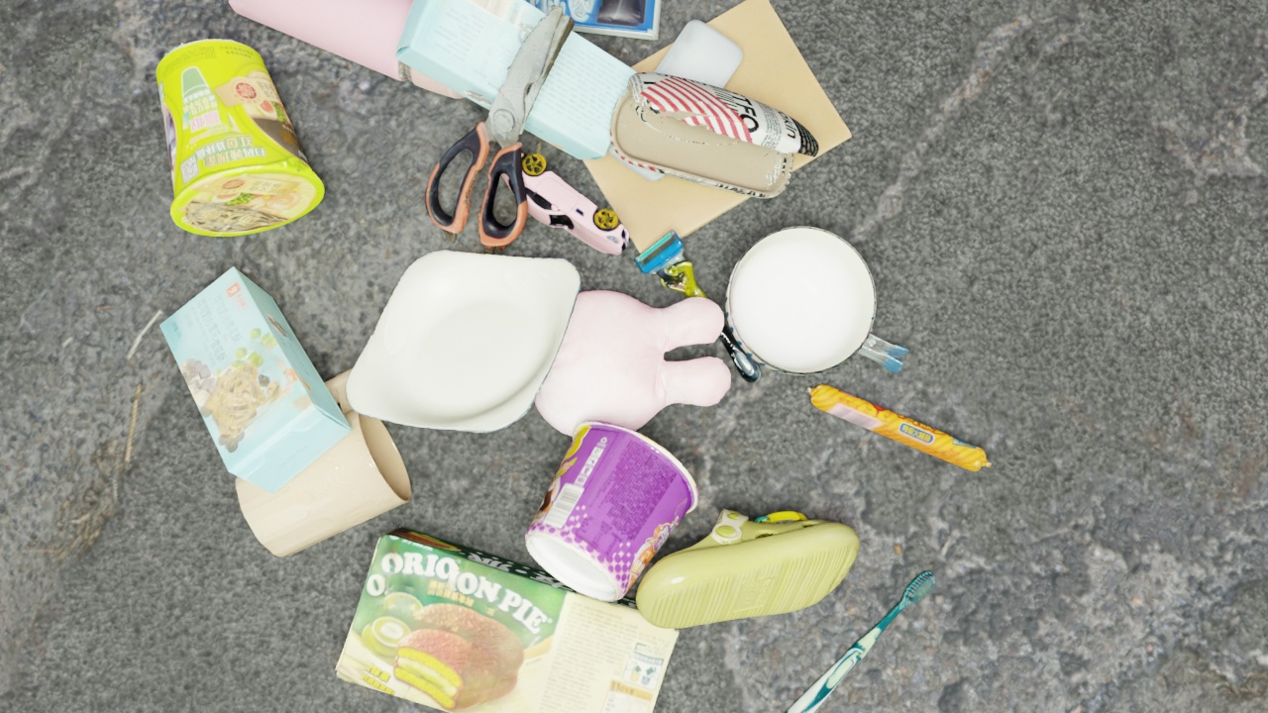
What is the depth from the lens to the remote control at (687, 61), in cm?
75.0
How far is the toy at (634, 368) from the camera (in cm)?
72.7
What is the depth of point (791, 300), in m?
0.698
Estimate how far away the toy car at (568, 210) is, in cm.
73.3
